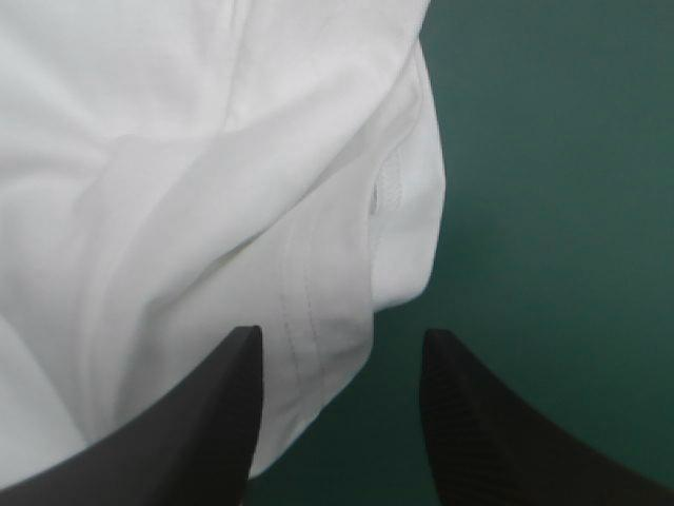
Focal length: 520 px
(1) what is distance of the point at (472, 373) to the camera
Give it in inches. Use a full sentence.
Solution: The range from the camera to the point at (472, 373) is 3.8 in.
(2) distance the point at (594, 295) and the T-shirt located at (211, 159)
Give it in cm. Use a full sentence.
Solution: The 3D distance between the point at (594, 295) and the T-shirt located at (211, 159) comes to 13.6 cm.
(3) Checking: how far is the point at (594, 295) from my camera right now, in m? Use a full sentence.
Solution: Measured from the camera, the point at (594, 295) is 0.177 m away.
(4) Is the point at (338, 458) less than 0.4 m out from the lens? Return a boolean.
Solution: True
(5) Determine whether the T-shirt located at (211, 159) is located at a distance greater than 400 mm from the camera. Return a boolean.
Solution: False
